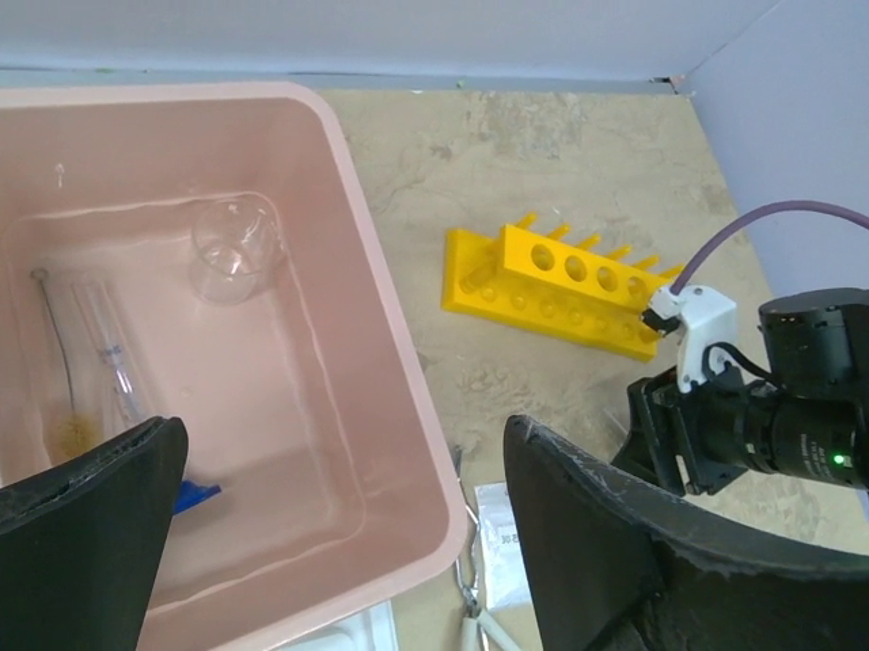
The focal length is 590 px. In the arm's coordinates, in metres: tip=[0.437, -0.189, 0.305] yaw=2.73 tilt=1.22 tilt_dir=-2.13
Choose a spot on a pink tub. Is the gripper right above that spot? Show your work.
Pink tub: at (69, 172)
Where the gripper would land: (208, 504)
Offset right in the image ≈ -0.108 m
Offset up in the image ≈ 0.180 m
Image right, in the arm's axes = (cos(yaw), sin(yaw)) = (cos(2.73), sin(2.73)) = (-0.916, 0.400)
Image up, in the arm's axes = (-sin(yaw), cos(yaw)) = (-0.400, -0.916)
Move = offset right · image right + offset up · image up = -0.108 · (-0.916, 0.400) + 0.180 · (-0.400, -0.916) = (0.027, -0.208) m
New position = tip + move = (0.437, -0.189) + (0.027, -0.208) = (0.464, -0.397) m
Length of the move = √(0.027² + (-0.208)²) = 0.210 m
Lined up (within 0.02 m)? 0.210 ≥ 0.02, so no
